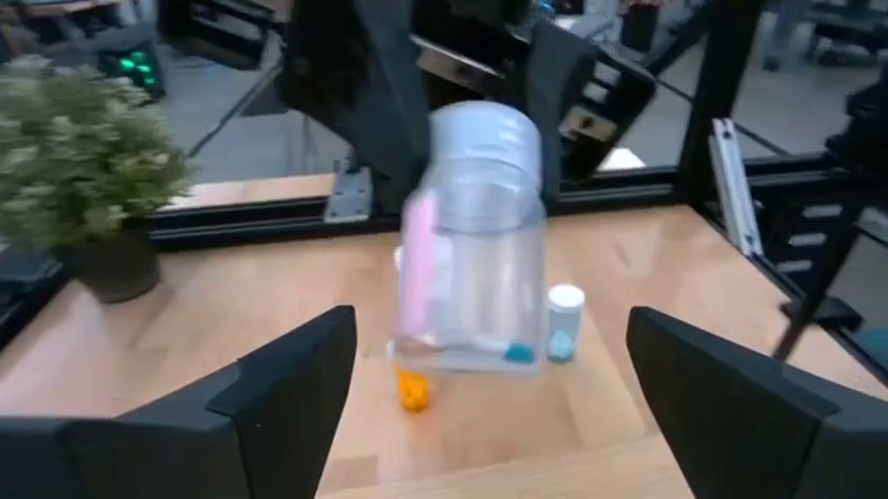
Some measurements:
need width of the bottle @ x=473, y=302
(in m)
0.032 meters
